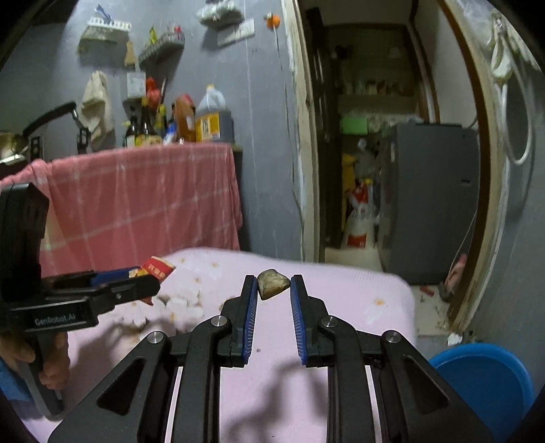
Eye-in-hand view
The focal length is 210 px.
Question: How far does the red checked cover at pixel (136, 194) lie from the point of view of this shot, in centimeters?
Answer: 36.4 centimeters.

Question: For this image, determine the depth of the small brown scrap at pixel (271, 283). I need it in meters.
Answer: 0.119 meters.

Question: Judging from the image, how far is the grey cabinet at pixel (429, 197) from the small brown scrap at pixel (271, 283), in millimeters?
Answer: 1014 millimeters.

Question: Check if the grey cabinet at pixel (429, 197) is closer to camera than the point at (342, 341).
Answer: Nope.

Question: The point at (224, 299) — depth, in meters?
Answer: 0.280 meters.

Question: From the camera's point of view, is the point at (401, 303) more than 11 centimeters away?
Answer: Yep.

